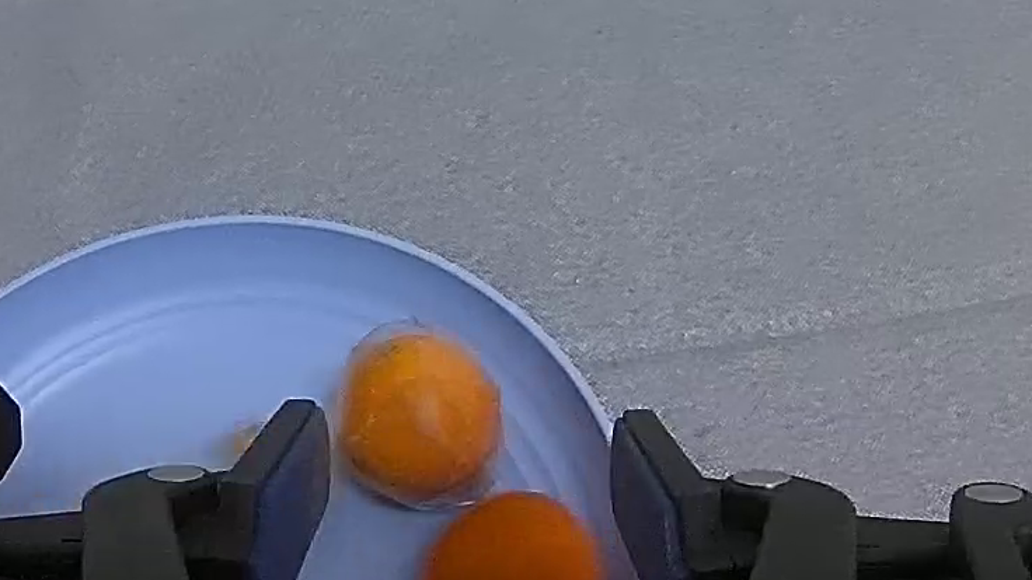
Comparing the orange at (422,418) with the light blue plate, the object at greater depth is the light blue plate.
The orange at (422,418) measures thirty-five millimetres across.
